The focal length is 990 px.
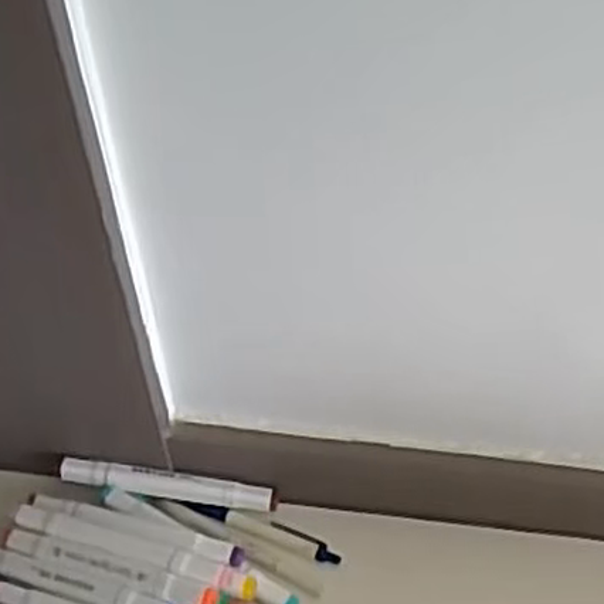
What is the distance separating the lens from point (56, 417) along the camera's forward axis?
2.129 feet

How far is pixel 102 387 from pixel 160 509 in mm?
96

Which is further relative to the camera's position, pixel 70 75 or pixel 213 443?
pixel 213 443

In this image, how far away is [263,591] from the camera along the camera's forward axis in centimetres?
59.3

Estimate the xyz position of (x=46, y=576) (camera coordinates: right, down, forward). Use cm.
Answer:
(-15.4, 16.5, 59.1)

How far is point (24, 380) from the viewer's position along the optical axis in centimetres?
63.2

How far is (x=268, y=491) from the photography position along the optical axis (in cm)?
64.9

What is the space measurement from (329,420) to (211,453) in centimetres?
8.1

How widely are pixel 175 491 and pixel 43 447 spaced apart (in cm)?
9.5

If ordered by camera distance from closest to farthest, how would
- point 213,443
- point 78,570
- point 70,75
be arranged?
1. point 70,75
2. point 78,570
3. point 213,443

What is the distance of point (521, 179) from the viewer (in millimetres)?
842

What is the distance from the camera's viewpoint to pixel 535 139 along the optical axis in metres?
0.85

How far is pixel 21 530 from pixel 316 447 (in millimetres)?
195

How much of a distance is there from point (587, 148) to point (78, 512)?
19.96 inches

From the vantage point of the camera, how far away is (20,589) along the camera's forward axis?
58.1 cm

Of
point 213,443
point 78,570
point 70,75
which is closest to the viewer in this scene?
point 70,75

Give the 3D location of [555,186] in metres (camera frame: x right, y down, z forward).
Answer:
(0.210, -0.095, 0.828)

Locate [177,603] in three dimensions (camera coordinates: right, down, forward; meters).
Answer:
(-0.072, 0.174, 0.566)

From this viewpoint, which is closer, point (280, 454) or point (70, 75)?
point (70, 75)

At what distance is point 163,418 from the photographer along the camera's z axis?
63.0 cm

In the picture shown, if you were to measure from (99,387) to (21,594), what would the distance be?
5.16 inches

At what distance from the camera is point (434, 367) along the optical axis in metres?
0.73
